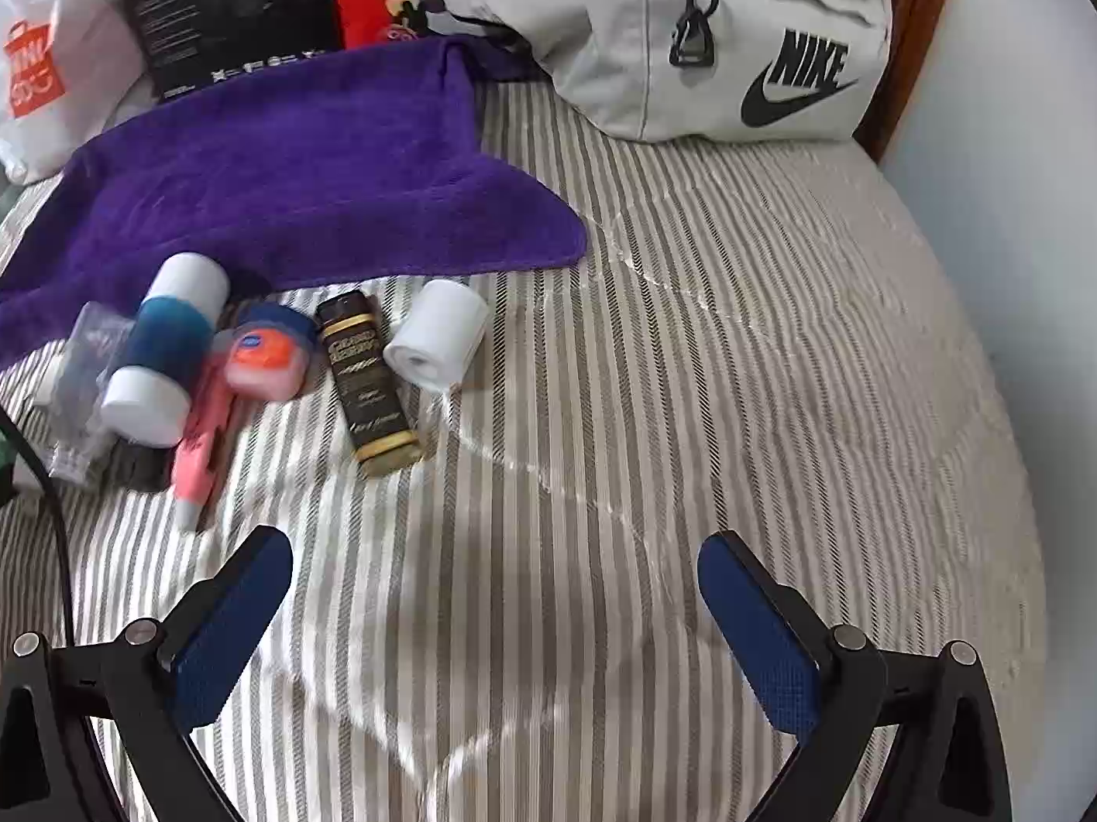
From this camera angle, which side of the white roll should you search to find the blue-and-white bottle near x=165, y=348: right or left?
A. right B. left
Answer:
B. left
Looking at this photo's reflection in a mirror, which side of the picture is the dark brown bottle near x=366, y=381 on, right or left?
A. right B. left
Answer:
A. right
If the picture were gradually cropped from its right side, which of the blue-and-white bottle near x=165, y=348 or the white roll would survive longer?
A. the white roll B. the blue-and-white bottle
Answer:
B. the blue-and-white bottle
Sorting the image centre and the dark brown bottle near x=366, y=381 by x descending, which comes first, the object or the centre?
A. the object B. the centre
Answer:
B. the centre
